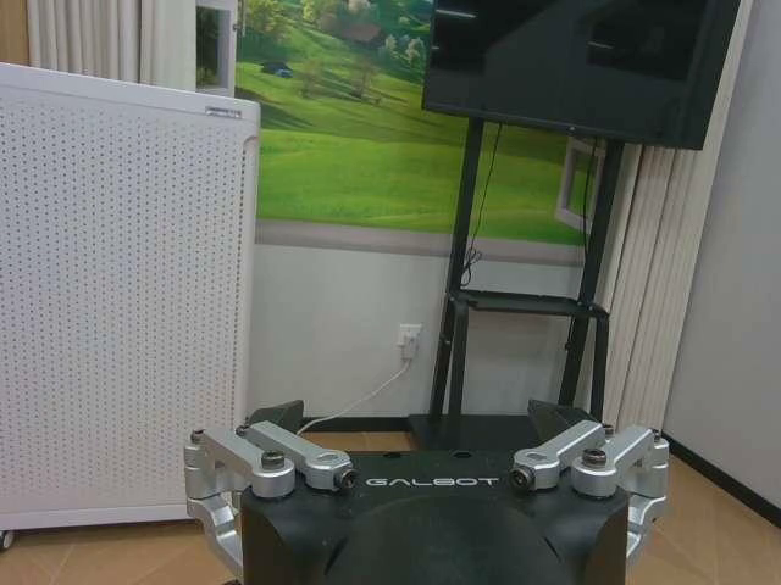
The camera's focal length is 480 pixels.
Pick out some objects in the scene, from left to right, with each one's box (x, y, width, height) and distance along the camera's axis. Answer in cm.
white perforated panel: [0, 68, 257, 456], 100.3 cm
white curtain: [28, 0, 168, 90], 125.4 cm
green landscape mural: [236, 0, 346, 245], 158.6 cm
white power plug: [397, 324, 25, 37], 178.1 cm
white wall socket: [397, 324, 25, 22], 178.7 cm
black TV stand: [409, 118, 215, 330], 177.2 cm
black flat screen TV: [423, 0, 317, 149], 147.5 cm
white curtain: [600, 0, 153, 428], 174.4 cm

